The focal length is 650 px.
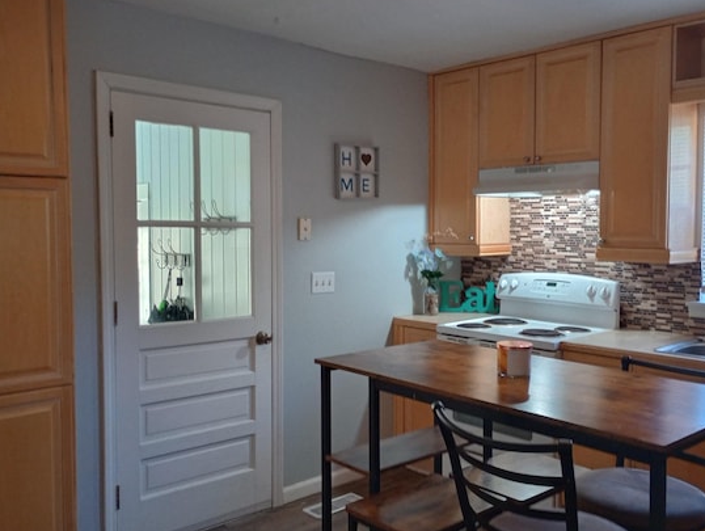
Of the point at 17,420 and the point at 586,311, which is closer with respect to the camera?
the point at 17,420

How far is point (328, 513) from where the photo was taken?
244cm

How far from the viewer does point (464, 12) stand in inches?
113

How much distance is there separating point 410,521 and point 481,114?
252 centimetres

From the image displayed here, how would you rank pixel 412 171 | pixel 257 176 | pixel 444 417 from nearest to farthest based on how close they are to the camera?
pixel 444 417 < pixel 257 176 < pixel 412 171

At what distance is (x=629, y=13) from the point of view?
2851 mm

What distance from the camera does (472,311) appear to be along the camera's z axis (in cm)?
415

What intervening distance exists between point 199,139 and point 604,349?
6.90 feet

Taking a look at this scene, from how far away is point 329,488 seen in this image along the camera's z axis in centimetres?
245

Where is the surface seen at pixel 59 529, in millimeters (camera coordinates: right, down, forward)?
(-1029, 927, 2333)

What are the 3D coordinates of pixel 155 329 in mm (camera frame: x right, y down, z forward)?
(-891, 291, 2981)

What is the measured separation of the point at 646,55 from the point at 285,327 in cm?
222

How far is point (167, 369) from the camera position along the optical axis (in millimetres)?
3018

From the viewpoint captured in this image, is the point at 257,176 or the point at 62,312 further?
the point at 257,176

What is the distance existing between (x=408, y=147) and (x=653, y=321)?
172cm

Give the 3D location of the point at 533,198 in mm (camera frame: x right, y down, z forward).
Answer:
(1113, -409, 3946)

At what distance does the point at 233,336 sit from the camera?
3.22 m

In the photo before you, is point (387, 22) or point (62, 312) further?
point (387, 22)

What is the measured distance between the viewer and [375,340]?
12.6 feet

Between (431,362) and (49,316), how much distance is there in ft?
4.43

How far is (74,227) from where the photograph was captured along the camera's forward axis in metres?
2.73

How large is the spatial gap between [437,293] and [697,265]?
4.91 feet

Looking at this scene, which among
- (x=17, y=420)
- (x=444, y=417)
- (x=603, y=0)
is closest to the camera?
(x=444, y=417)
